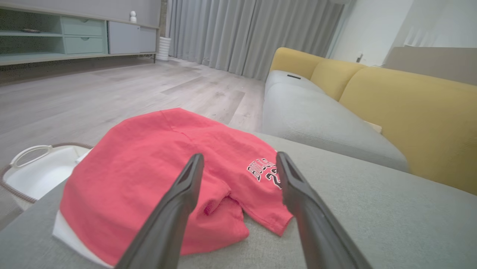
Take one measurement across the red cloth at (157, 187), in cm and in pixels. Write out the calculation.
Physical span ≈ 27.3 cm
Edge pixels: (60, 209), (270, 162)
Apparent span = √((270 − 60)² + (209 − 162)²) = 215 px
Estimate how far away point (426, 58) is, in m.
1.174
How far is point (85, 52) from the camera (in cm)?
163.1
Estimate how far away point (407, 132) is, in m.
0.815
